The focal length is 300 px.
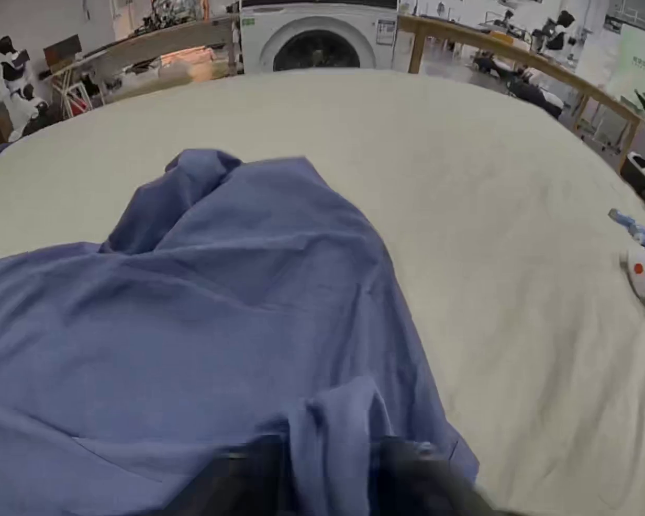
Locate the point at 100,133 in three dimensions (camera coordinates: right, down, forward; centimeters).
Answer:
(-43.5, -26.7, 46.0)

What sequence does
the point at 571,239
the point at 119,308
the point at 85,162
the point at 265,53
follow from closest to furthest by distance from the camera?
the point at 119,308 < the point at 571,239 < the point at 85,162 < the point at 265,53

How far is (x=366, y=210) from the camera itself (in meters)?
0.25

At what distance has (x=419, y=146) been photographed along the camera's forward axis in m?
0.35

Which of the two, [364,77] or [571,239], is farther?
[364,77]

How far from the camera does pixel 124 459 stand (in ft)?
0.28

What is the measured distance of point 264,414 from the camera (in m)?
0.10

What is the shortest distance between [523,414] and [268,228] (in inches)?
7.24

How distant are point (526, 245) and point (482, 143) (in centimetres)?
22.3

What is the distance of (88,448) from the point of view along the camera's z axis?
0.284 feet

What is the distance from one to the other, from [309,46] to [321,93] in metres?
0.75

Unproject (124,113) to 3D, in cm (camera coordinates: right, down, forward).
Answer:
(-44.0, -34.7, 53.7)

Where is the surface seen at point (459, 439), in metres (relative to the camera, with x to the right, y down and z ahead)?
(0.067, 0.085, 0.115)

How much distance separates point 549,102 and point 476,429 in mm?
4234

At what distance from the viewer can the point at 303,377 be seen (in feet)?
0.38

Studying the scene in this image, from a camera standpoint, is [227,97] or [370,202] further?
[227,97]

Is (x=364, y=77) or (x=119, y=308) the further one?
(x=364, y=77)

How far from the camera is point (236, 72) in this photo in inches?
50.17

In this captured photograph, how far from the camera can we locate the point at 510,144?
40.2 cm

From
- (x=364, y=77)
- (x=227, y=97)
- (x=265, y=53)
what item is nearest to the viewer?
(x=227, y=97)

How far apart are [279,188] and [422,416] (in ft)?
0.46

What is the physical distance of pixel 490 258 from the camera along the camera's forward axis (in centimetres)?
22.1

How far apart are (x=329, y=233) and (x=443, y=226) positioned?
136 mm
